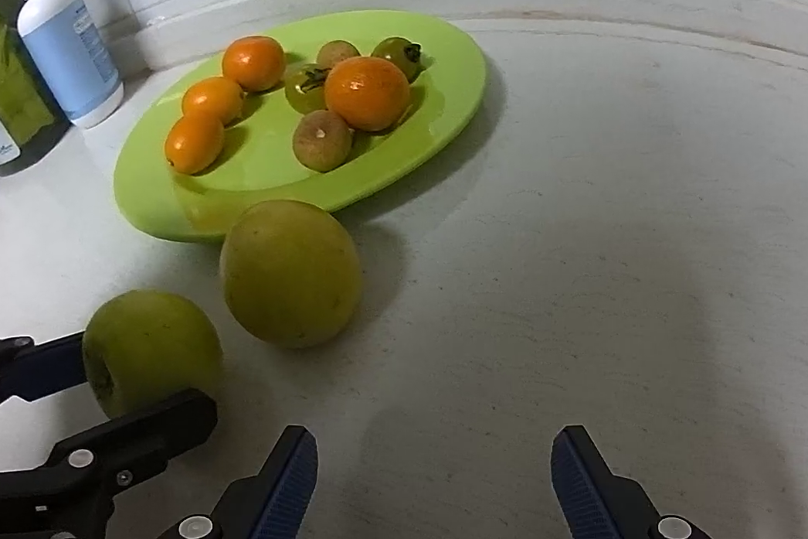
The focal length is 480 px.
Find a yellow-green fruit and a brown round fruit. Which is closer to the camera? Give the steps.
Yellow-green fruit: pixel (292, 274), depth: about 14.0 cm
Brown round fruit: pixel (321, 134), depth: about 19.9 cm
Comparison: 14.0 < 19.9
Closer to the camera: yellow-green fruit
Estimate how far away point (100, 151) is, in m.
0.286
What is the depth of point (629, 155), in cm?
21.1
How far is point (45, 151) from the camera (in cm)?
31.1
